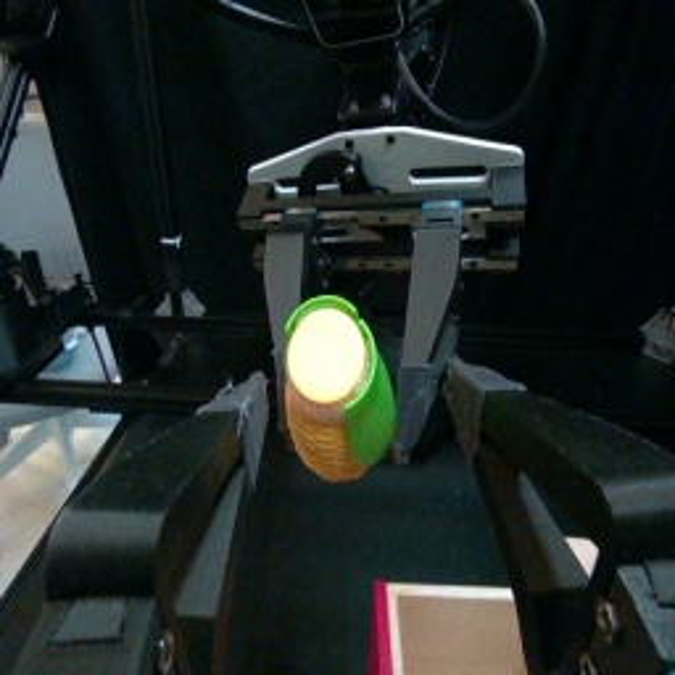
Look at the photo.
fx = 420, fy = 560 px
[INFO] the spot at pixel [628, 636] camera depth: 6.9 cm
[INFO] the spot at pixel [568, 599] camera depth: 10.0 cm
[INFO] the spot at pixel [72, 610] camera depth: 7.0 cm
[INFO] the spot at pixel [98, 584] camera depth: 7.0 cm
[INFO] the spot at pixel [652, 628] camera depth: 6.4 cm
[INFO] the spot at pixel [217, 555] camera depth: 10.8 cm
